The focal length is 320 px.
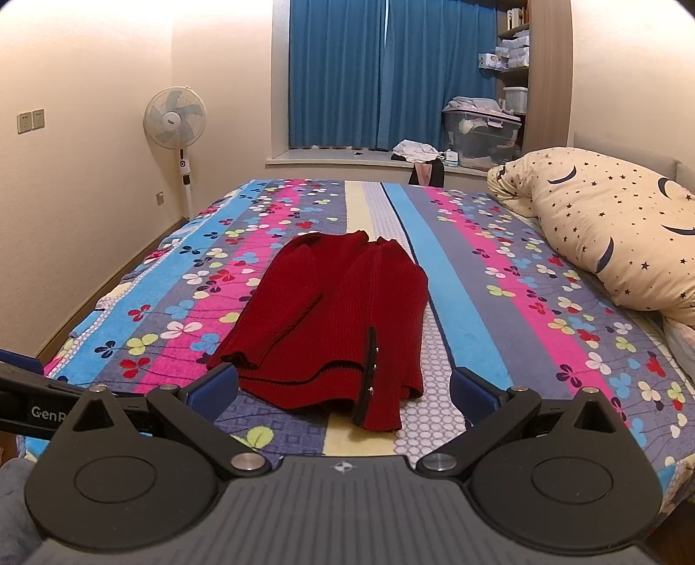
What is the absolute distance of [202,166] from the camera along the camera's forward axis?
2.11m

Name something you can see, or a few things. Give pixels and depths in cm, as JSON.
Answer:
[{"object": "storage box", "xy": [482, 139], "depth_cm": 208.9}, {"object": "star-and-moon duvet roll", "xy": [608, 234], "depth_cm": 72.2}, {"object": "standing fan", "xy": [175, 126], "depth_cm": 169.5}, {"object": "sweater", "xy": [334, 321], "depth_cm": 55.3}]

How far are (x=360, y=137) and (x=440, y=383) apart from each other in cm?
261.1

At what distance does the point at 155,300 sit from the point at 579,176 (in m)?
1.49

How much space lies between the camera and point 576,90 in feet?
5.34

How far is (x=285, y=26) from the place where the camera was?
1988 millimetres

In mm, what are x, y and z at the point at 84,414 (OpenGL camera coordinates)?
(-70, -33, -62)

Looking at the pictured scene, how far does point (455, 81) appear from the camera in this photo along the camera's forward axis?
2330 millimetres

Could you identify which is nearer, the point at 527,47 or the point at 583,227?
the point at 583,227

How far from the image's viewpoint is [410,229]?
114.0 centimetres

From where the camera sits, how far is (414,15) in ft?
6.73

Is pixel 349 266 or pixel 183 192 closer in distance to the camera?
pixel 349 266

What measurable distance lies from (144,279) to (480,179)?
224.4cm

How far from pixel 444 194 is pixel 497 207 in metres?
0.29

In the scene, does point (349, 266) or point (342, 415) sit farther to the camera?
point (349, 266)

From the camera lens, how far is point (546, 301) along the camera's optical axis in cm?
76.0

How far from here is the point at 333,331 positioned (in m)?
0.53

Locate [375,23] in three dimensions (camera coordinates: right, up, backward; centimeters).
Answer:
(27.1, 233.1, -211.5)
